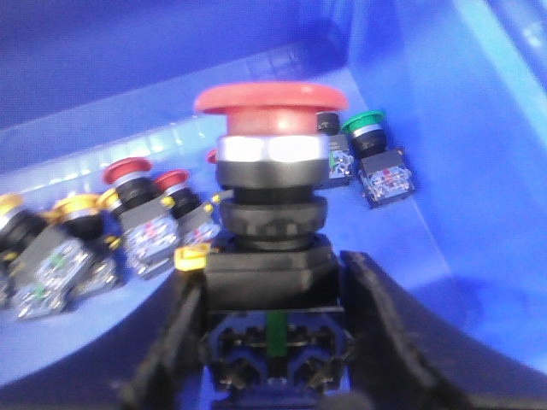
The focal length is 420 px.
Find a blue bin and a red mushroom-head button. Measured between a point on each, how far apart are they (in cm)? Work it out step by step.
Blue bin: at (461, 171), depth ≈ 28.5 cm
Red mushroom-head button: at (269, 97), depth ≈ 8.8 cm
Gap across the image ≈ 12.8 cm
Depth gap = 28.5 - 8.8 = 19.7 cm
Distance = √(gap across the image² + depth gap²) = √(12.8² + 19.7²) = 23.5 cm
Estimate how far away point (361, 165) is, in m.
0.350
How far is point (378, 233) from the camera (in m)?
0.357
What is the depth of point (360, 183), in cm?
36.6
